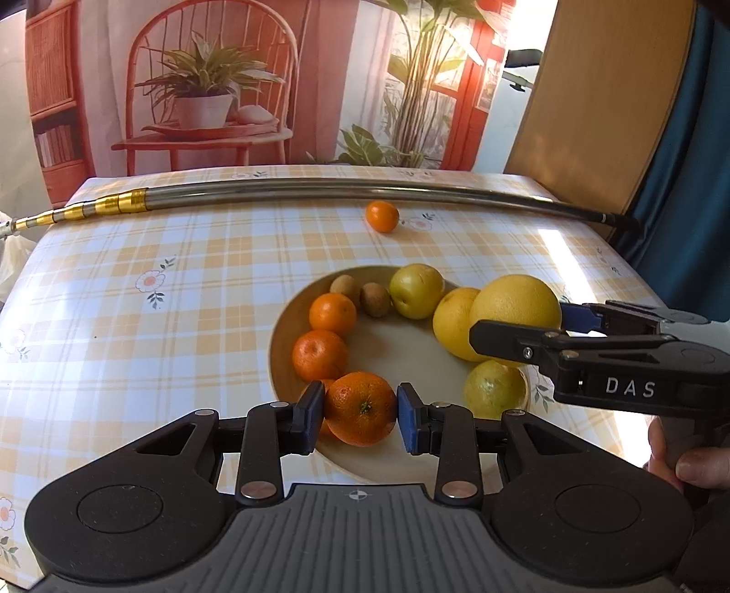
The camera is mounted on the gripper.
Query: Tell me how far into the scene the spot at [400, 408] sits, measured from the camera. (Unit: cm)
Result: Approx. 13.3 centimeters
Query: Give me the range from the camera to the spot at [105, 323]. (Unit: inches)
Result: Approx. 9.6 inches
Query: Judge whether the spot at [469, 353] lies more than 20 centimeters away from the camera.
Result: Yes
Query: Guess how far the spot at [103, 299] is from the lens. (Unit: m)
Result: Approx. 0.261 meters
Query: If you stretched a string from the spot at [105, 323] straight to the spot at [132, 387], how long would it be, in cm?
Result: Approx. 7.9 centimeters
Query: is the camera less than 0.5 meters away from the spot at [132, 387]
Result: Yes
